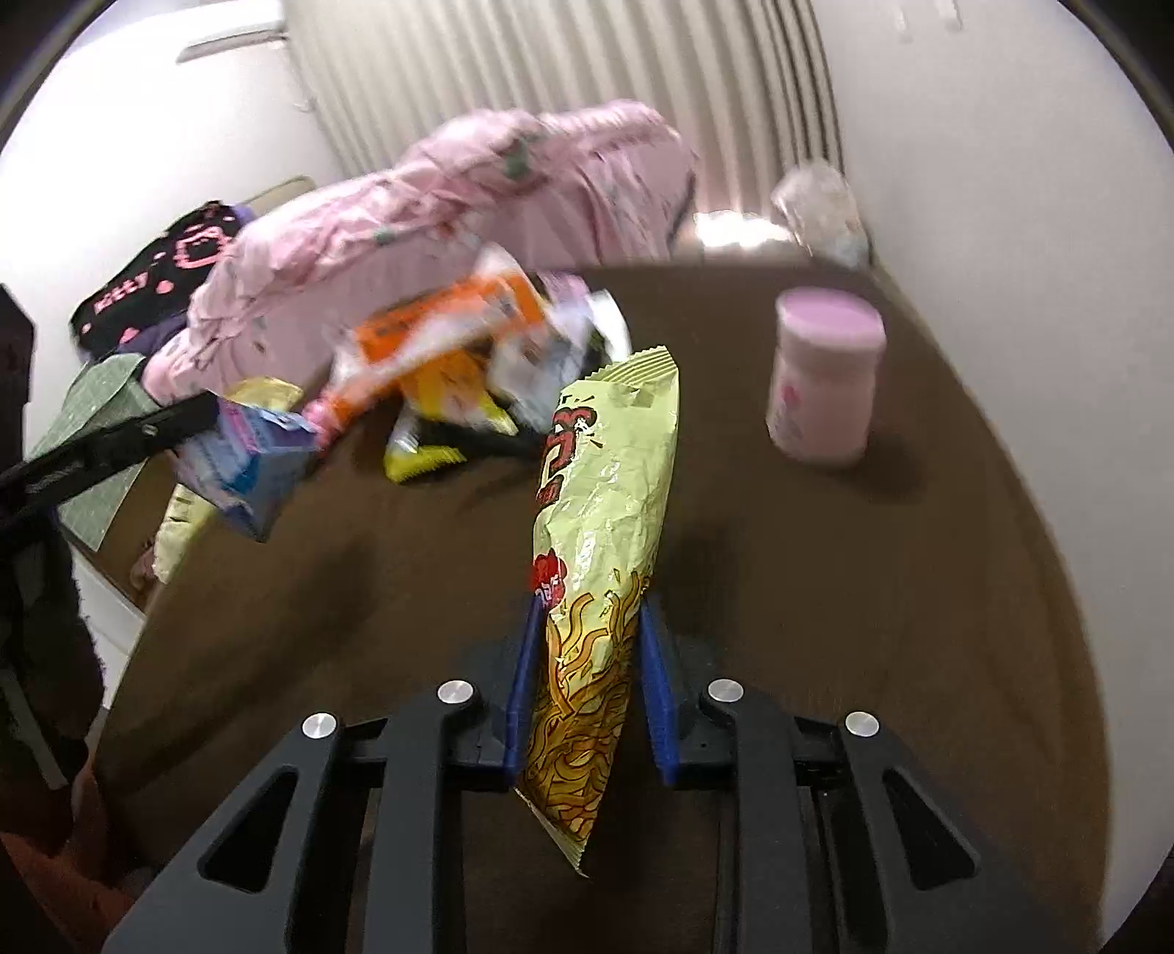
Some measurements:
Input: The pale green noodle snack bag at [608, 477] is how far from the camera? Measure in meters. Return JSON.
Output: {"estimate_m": 0.128}
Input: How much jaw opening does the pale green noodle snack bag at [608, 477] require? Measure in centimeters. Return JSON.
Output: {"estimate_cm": 2.6}
